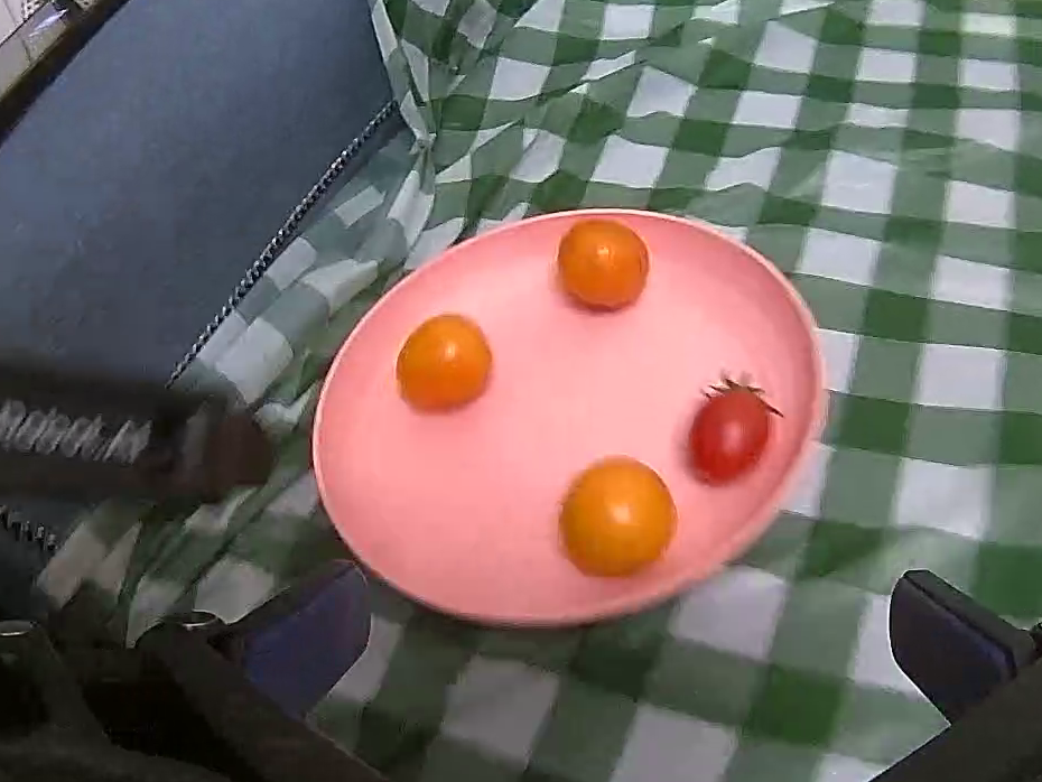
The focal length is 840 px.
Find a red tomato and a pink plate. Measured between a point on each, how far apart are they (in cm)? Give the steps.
Red tomato: at (729, 433), depth ~ 28.6 cm
Pink plate: at (444, 504), depth ~ 30.8 cm
Gap in the image plane ~ 10.8 cm
Depth gap = 30.8 - 28.6 = 2.2 cm
Straight-line distance = sqrt(gap in the image plane**2 + depth gap**2) = sqrt(10.8**2 + 2.2**2) = 11.0 cm
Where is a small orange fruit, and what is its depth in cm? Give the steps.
Pixel: (444, 362)
Edges: (444, 314), (444, 409)
Size in the image = 409 - 314 = 95 px
Real size ~ 3.8 cm
Distance = focal length * real size / size in the image = 840 * 3.8 / 95 = 33.6 cm
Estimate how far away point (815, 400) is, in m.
0.29
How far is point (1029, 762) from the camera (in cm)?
6.4
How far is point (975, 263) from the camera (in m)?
0.35
